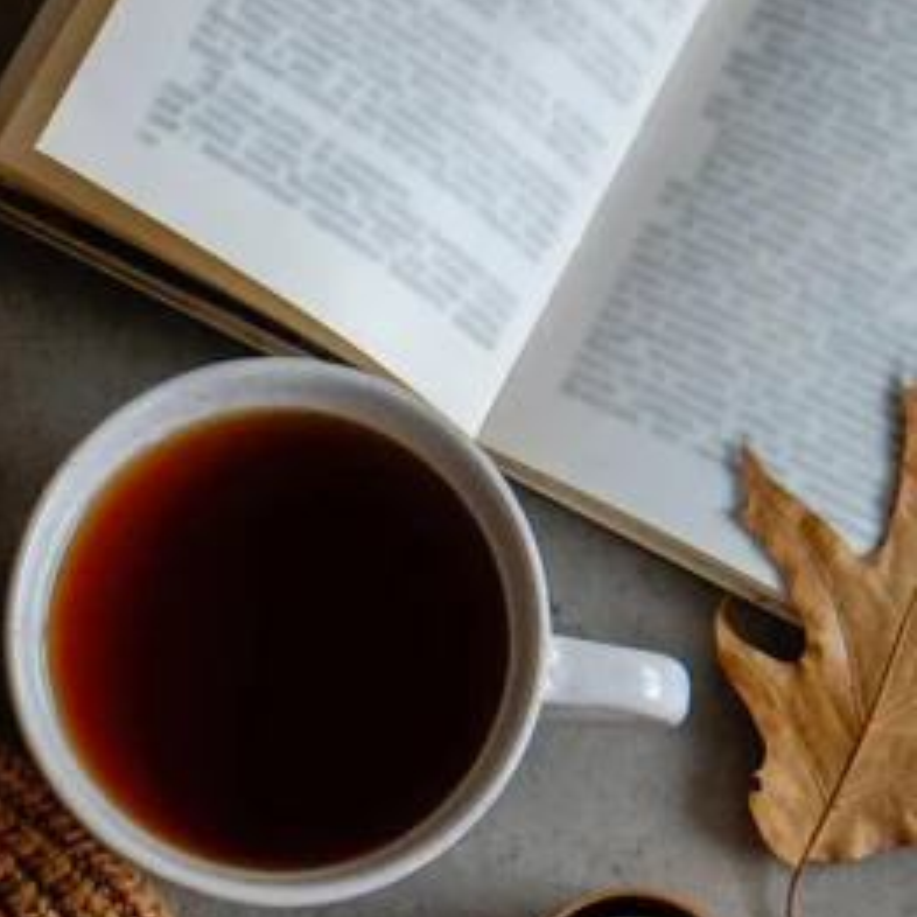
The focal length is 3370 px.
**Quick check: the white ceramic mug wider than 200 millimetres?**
no

